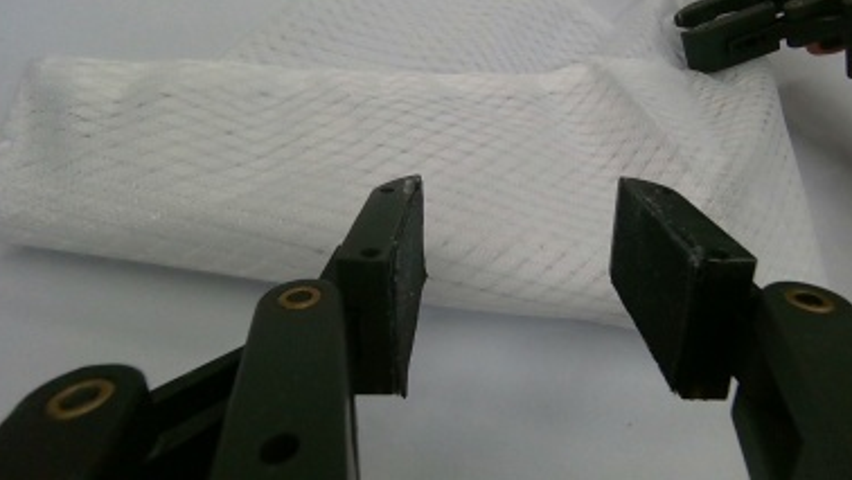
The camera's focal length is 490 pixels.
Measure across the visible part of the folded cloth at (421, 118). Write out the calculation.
Actual size ≈ 31.5 cm
Endpoints: (24, 74), (794, 160)
Size in pixels = √((794 - 24)² + (160 - 74)²) = 775 px
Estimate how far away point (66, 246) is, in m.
0.128
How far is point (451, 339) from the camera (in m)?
0.153
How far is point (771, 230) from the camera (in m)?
0.224
